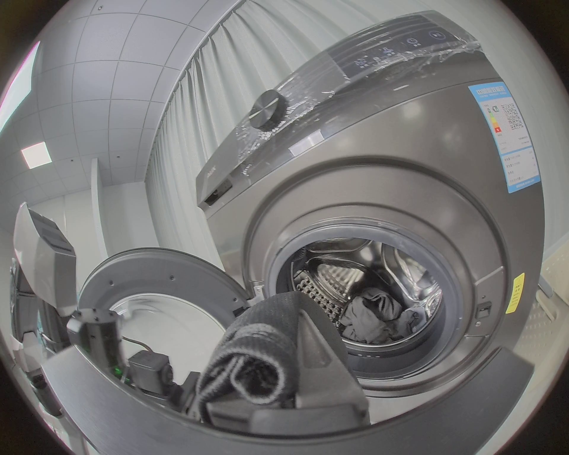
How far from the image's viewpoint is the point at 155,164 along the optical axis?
7.185 feet

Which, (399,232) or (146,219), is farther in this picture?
(146,219)

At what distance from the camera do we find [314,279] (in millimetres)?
568

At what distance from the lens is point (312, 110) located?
148mm

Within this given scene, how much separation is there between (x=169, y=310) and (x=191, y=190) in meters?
1.493

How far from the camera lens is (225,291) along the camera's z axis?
28.3 cm

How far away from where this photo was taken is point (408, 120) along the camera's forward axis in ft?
0.337

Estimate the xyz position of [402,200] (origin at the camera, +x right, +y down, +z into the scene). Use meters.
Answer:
(0.121, -0.027, 0.134)

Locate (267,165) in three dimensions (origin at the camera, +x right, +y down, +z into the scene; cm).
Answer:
(-2.4, -8.8, 21.1)

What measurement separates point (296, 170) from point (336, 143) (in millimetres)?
60

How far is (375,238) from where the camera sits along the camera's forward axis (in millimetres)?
156

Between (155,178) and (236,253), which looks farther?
(155,178)

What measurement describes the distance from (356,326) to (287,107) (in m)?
0.451

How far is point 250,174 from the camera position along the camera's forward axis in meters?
0.234

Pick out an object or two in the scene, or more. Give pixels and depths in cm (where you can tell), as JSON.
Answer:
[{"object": "bunched cloth", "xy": [255, 355]}, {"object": "drum", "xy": [367, 296], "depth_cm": 39.7}]

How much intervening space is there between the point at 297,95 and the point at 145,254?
1.180 ft

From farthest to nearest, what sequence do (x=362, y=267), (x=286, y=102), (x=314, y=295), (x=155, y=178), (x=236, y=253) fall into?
(x=155, y=178)
(x=314, y=295)
(x=362, y=267)
(x=236, y=253)
(x=286, y=102)

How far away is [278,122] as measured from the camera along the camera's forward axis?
17.6 centimetres
